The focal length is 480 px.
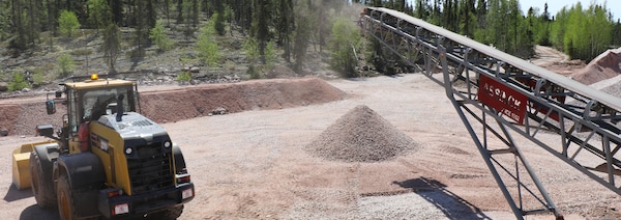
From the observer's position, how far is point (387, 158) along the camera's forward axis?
16.4m

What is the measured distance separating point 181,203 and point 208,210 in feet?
8.99

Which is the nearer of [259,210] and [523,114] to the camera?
[523,114]

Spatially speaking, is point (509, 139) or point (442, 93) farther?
point (442, 93)

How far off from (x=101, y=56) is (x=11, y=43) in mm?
13825

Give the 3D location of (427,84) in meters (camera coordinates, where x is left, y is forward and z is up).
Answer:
(-10.49, 42.69, 2.26)

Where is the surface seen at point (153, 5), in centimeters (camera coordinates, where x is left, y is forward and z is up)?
(2173, 6625, 1441)

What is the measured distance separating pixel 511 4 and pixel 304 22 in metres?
30.8

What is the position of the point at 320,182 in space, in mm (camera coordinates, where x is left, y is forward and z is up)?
(-293, 14250, -2144)

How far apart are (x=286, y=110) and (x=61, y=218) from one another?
783 inches

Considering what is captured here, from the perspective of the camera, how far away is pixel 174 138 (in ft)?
70.4

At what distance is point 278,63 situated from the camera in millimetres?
52031

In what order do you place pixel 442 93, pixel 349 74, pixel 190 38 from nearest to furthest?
pixel 442 93 → pixel 349 74 → pixel 190 38

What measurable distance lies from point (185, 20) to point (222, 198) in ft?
208

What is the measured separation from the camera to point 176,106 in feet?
89.7

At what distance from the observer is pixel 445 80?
1196cm

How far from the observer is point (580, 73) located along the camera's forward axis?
4081 centimetres

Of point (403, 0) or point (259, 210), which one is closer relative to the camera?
point (259, 210)

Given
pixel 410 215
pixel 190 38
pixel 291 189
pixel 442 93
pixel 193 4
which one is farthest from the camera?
pixel 193 4

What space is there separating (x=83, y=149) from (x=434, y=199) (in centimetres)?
858

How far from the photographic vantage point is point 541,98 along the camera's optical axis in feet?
28.7

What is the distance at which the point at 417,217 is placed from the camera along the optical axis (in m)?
11.4

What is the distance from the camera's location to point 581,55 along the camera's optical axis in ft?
215
